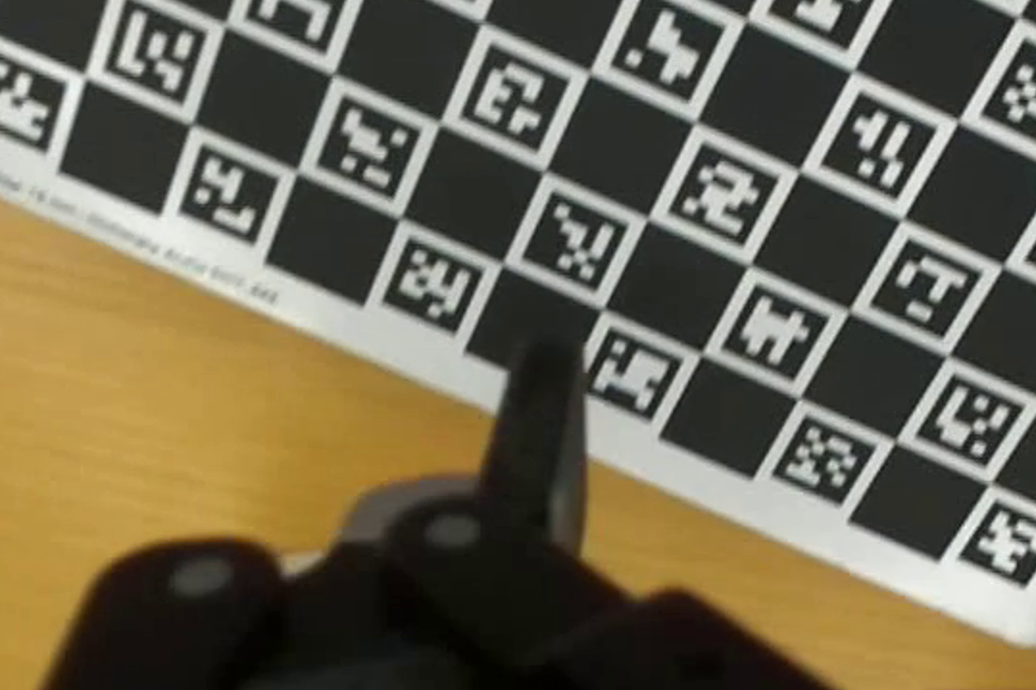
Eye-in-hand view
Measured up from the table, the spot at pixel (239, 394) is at 0.000 meters.
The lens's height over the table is 0.245 meters.
